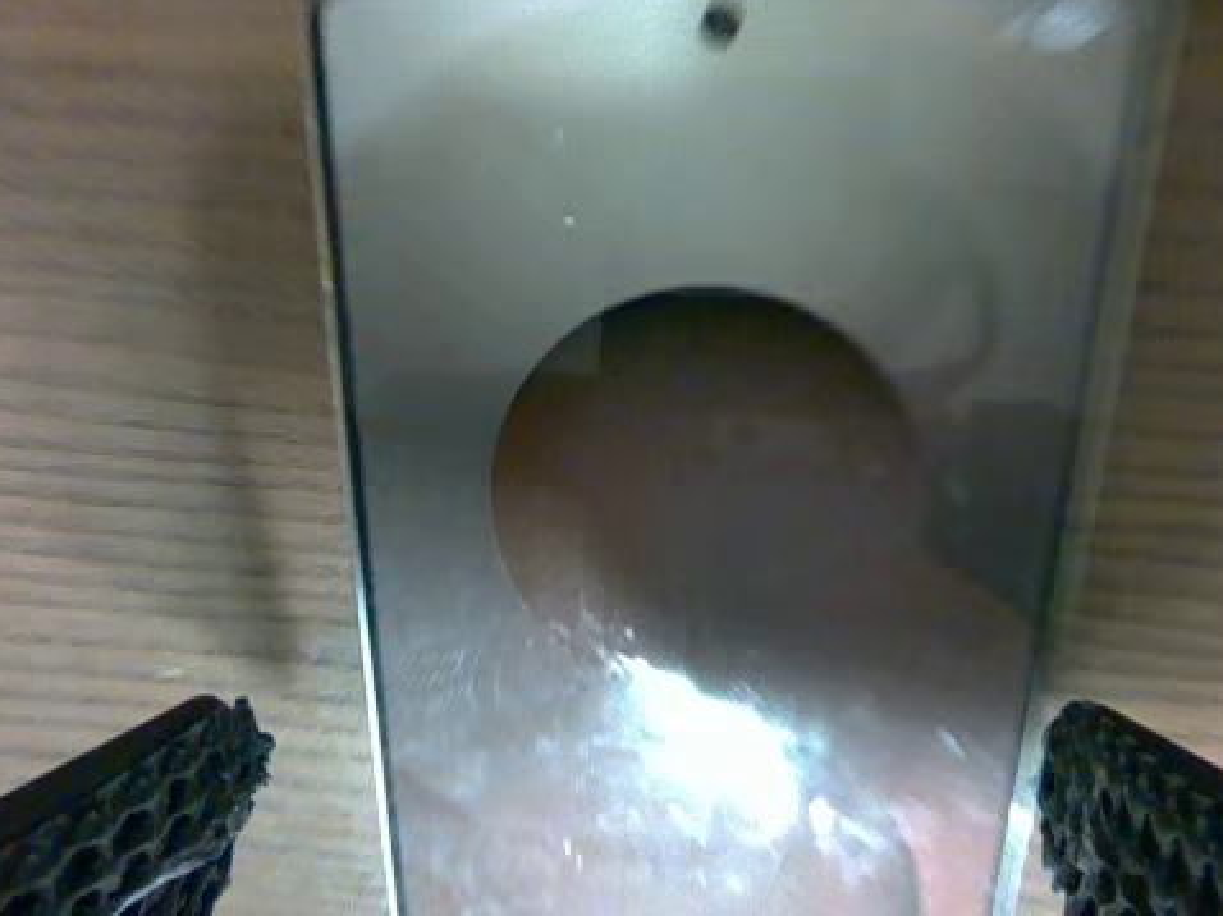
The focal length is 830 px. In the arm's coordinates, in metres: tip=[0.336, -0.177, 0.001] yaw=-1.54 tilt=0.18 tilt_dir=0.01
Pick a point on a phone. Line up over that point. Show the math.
Phone: at (733, 229)
Where the gripper would land: (643, 701)
Error right in the image ≈ 0.010 m
Error up in the image ≈ 0.058 m
Image right, in the arm's axes = (cos(yaw), sin(yaw)) = (cos(-1.54), sin(-1.54)) = (0.031, -1.000)
Image up, in the arm's axes = (-sin(yaw), cos(yaw)) = (1.000, 0.031)
Move = error right × image right + error up × image up = 0.010 × (0.031, -1.000) + 0.058 × (1.000, 0.031) = (0.058, -0.008) m
Goal = tip + move = (0.336, -0.177) + (0.058, -0.008) = (0.394, -0.185) m
Length of the move = √(0.058² + (-0.008)²) = 0.059 m
Lined up before the move (within 0.02 m)? 0.059 ≥ 0.02, so no
